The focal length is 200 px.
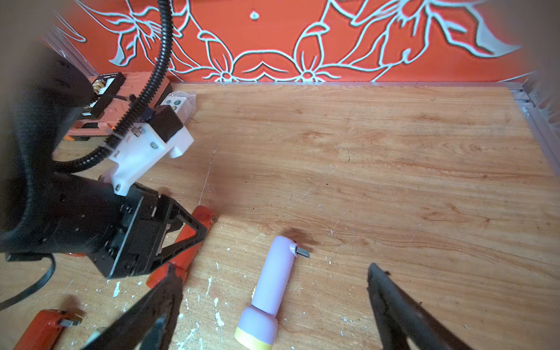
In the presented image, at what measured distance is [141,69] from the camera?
63.4 cm

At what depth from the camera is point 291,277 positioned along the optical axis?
28.0 centimetres

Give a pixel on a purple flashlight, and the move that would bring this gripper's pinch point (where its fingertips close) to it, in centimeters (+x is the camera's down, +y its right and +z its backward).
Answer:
(274, 278), offset (7.8, -0.1, -15.5)

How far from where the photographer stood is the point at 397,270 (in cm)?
26.3

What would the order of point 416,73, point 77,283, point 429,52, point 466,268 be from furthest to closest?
1. point 416,73
2. point 429,52
3. point 77,283
4. point 466,268

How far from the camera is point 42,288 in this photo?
12.90 inches

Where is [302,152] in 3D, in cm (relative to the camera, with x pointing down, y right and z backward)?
(-3.4, 5.6, -39.1)

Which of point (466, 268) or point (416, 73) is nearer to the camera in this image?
point (466, 268)

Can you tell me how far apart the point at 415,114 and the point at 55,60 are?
0.50 metres

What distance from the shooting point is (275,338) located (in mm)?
228

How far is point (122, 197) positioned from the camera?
18.9 cm

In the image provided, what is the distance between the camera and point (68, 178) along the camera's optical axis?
153mm

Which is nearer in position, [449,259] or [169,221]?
[169,221]

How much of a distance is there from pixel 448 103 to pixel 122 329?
55.0 centimetres

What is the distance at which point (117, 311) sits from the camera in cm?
29.2

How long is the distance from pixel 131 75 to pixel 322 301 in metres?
0.68

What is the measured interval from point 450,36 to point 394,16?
117 mm

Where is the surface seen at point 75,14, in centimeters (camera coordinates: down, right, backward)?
(-40.5, -55.2, -54.2)
